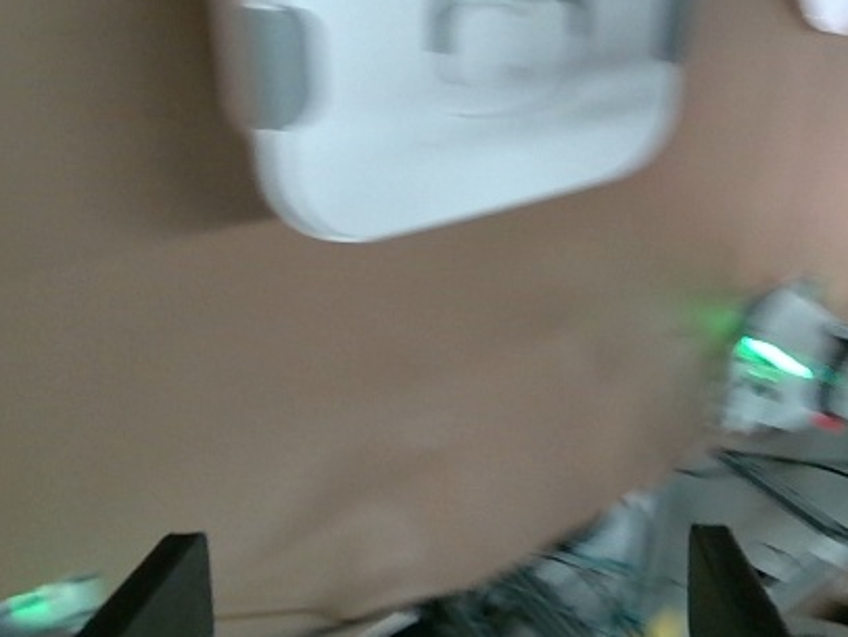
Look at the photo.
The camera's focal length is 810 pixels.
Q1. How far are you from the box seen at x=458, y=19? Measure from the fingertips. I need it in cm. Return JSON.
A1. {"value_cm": 39.1}

